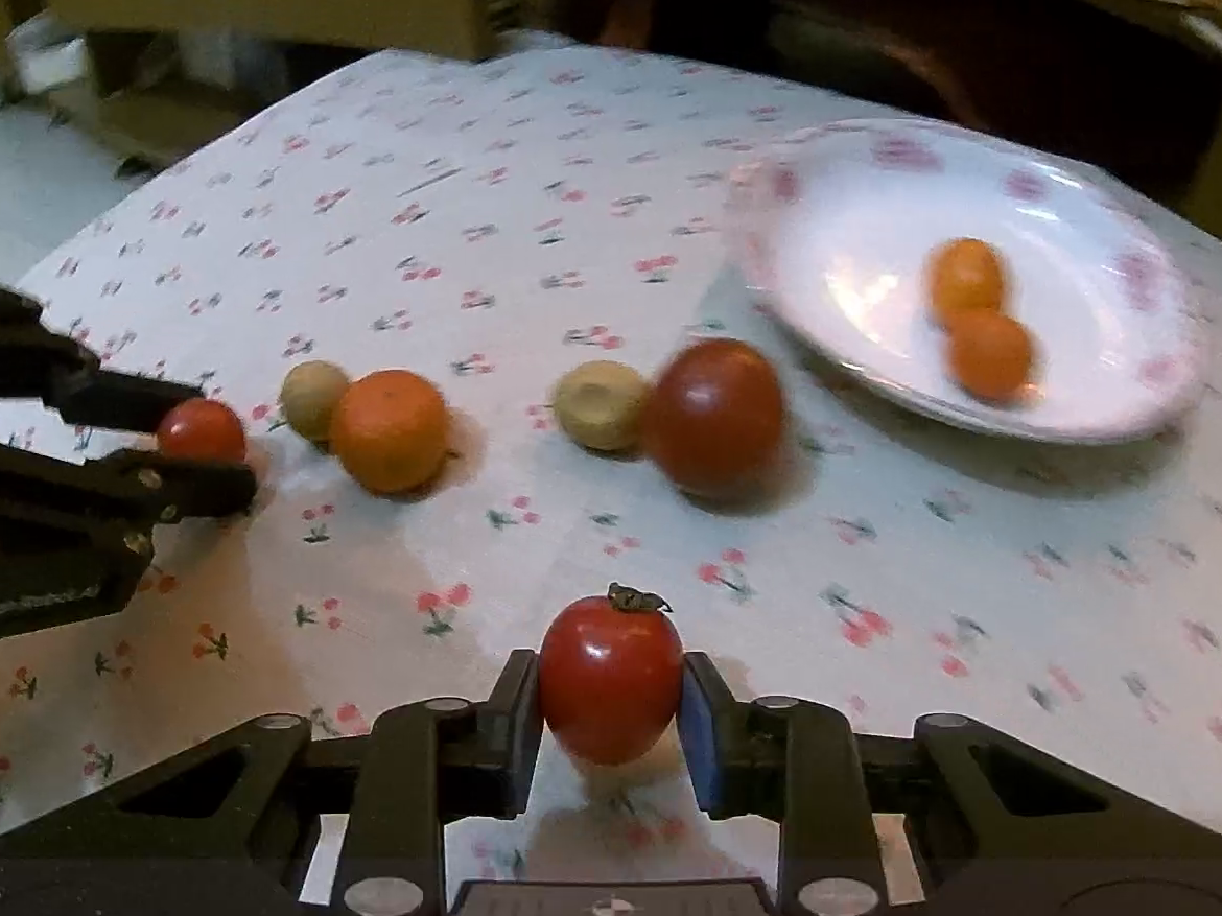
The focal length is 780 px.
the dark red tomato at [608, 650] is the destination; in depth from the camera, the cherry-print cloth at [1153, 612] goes closer
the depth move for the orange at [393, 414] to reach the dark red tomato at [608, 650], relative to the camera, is closer
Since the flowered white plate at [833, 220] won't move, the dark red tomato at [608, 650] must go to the right in the image to meet it.
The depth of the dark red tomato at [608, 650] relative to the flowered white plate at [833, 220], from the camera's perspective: closer.
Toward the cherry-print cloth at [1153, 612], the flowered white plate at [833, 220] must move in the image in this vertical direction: down.
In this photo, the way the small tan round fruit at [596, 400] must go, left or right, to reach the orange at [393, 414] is left.
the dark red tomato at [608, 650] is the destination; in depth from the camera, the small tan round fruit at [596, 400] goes closer
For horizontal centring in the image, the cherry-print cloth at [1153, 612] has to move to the left.
